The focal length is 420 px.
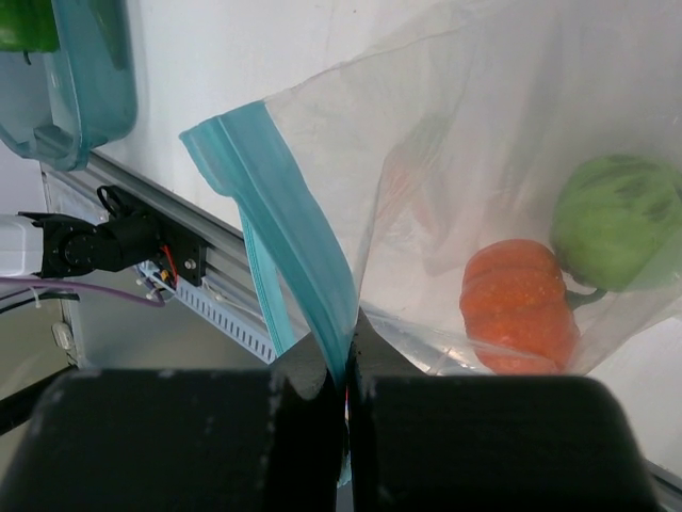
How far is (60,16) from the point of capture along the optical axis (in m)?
0.400

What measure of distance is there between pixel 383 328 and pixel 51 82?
0.576 meters

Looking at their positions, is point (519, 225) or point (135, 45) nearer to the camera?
point (519, 225)

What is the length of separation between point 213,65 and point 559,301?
37.4 cm

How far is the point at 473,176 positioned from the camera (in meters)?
0.310

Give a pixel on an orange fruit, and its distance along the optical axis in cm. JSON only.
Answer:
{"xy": [519, 304], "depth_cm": 26.2}

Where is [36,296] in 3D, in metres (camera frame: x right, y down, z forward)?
(-0.524, 0.062, 0.698)

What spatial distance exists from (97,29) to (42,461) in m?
0.542

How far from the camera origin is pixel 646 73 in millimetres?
232

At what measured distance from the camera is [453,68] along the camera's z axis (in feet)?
0.953

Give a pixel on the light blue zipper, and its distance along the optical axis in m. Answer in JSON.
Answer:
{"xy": [288, 214], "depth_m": 0.097}

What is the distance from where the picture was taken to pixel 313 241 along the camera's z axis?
10.1 centimetres

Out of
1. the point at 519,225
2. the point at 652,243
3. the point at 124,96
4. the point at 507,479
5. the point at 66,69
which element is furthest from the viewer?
the point at 124,96

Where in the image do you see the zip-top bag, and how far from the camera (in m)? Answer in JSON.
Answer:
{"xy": [448, 160], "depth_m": 0.316}

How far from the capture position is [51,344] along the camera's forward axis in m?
0.852

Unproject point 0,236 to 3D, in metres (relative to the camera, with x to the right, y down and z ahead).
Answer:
(-0.337, -0.022, 0.401)

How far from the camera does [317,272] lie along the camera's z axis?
0.320ft

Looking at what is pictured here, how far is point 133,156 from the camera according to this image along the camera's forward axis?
0.534 metres

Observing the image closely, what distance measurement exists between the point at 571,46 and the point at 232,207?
0.344 m

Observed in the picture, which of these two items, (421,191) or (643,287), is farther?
(421,191)
